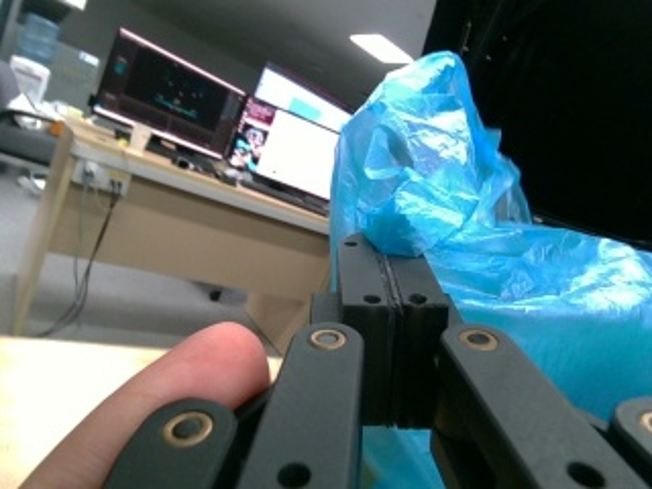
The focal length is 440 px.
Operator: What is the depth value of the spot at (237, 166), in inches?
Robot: 86.6
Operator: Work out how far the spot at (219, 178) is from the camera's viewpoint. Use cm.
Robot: 182.7
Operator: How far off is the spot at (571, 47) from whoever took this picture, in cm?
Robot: 145.5
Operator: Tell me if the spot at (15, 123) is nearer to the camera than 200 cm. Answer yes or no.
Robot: no
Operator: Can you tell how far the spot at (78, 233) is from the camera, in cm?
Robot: 150.7
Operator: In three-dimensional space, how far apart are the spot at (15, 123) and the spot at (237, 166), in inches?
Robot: 78.4
